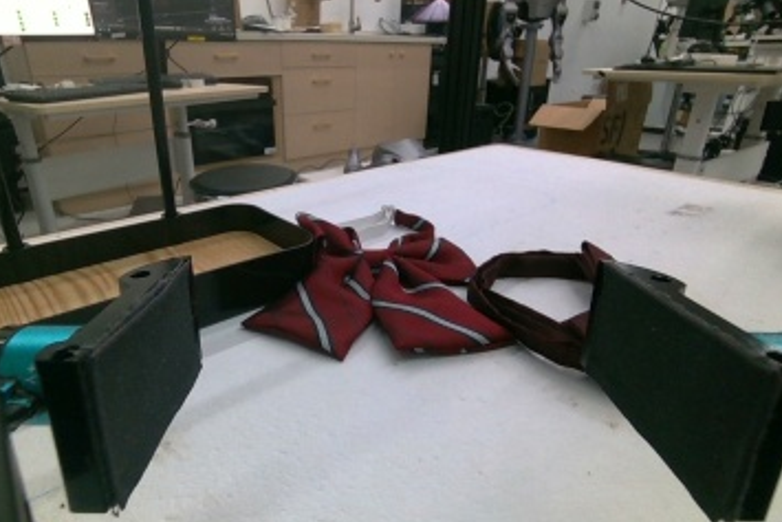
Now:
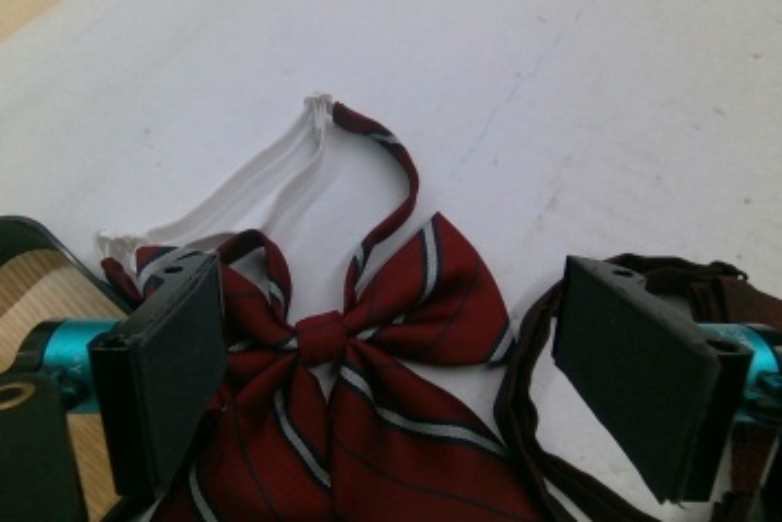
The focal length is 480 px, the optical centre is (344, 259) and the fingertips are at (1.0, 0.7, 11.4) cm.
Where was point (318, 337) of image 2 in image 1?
[374, 254]
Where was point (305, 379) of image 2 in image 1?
[364, 266]
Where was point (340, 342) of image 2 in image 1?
[385, 255]
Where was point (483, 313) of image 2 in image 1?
[464, 266]
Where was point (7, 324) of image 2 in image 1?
[221, 245]
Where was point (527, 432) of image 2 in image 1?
[484, 289]
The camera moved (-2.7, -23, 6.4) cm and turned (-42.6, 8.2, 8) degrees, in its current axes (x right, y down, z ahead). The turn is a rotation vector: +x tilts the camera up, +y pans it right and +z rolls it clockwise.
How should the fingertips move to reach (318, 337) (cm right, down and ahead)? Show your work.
In image 1: (374, 254)
Lens distortion: small
With the camera's turn undone = (374, 254) rotated by (42.6, -8.2, -8) degrees = (266, -192)
Disparity in y = -192 - 337 = -529 px
Pixels from centre = -192 - 259 = -451 px
Depth = (focal length · move down - pixels from centre · move ahead) / disparity = (480 · (-23) - (-451) · 6.4) / (-529) = (-11040 - (-2886.4)) / (-529) = -8153.6 / (-529) = 15.4 cm
Right of the camera = (x - centre x) · depth / focal length = (318 - 344) · 15.4 / 480 = -0.8 cm
Down from the camera = (y - centre y) · depth / focal length = (337 - 259) · 15.4 / 480 = 2.5 cm
Offset = (right, down, depth) - fingertips = (-0.8, 2.5, 15.4) - (1.0, 0.7, 11.4) = (-1.8, 1.8, 4.0) cm
Would closing now pinch that exact spot? no
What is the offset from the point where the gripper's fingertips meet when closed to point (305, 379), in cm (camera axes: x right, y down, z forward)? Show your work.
In image 1: (364, 266)
Lens distortion: small
With the camera's turn undone = (364, 266) rotated by (42.6, -8.2, -8) degrees = (255, -168)
Disparity in y = -168 - 379 = -547 px
Pixels from centre = -168 - 259 = -427 px
Depth = (focal length · move down - pixels from centre · move ahead) / disparity = (480 · (-23) - (-427) · 6.4) / (-547) = (-11040 - (-2732.8)) / (-547) = -8307.2 / (-547) = 15.2 cm
Right of the camera = (x - centre x) · depth / focal length = (305 - 344) · 15.2 / 480 = -1.2 cm
Down from the camera = (y - centre y) · depth / focal length = (379 - 259) · 15.2 / 480 = 3.8 cm
Offset = (right, down, depth) - fingertips = (-1.2, 3.8, 15.2) - (1.0, 0.7, 11.4) = (-2.2, 3.1, 3.8) cm
Would closing now pinch that exact spot? no
